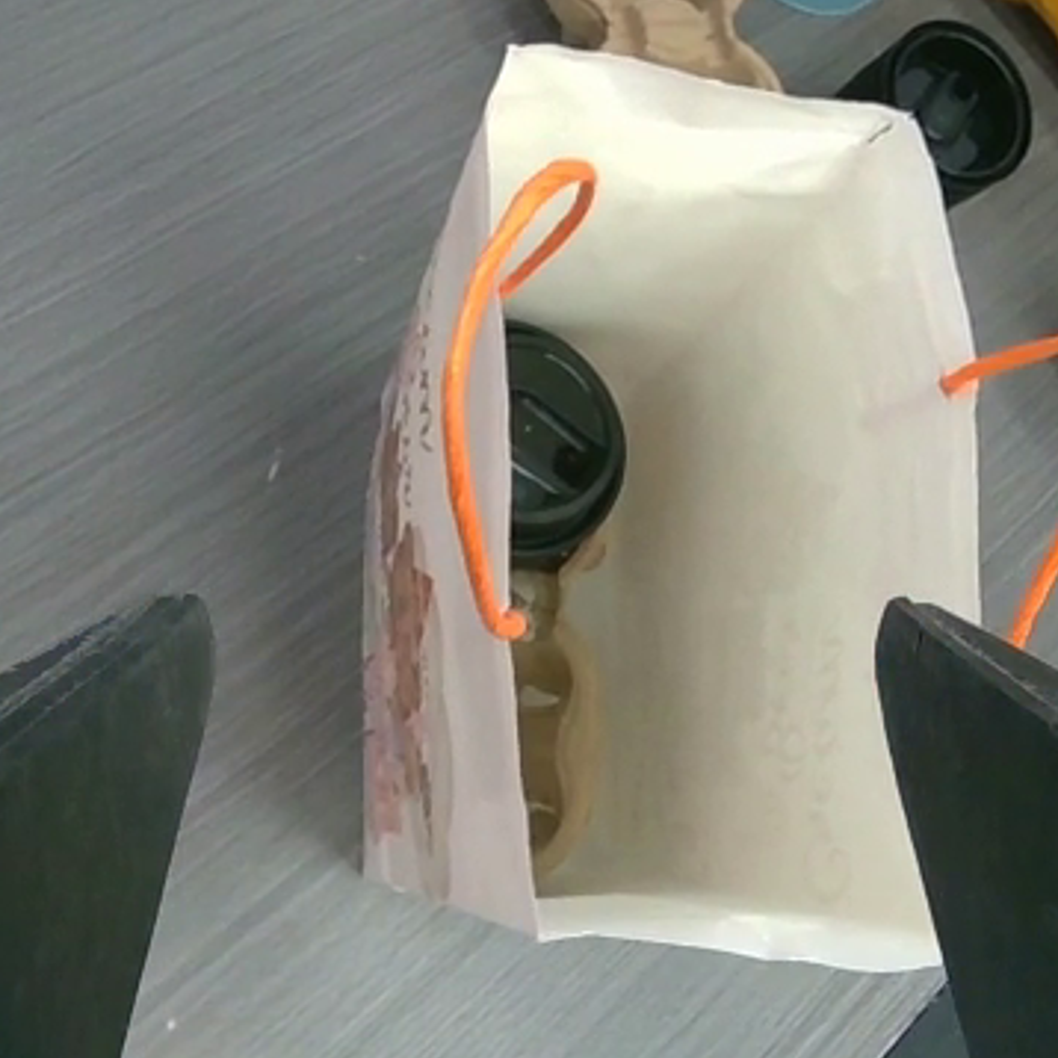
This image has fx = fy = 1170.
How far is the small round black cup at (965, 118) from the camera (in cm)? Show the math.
Physical size ≈ 8.7 cm
Endpoints: (894, 45), (1012, 166)
Apparent size = √((1012 - 894)² + (166 - 45)²) = 169 px
Distance = focal length × physical size / apparent size = 1170 × 8.7 / 169 = 60.2 cm
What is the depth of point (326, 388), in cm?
52.5
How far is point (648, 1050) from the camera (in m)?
0.49
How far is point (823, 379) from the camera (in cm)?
35.8
